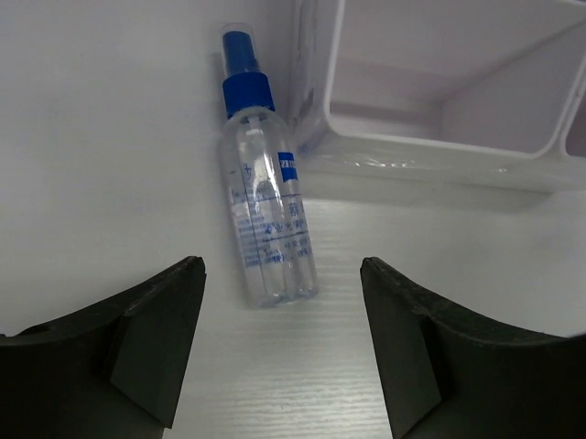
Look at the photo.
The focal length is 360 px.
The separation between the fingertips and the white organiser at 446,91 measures 12.1 centimeters.
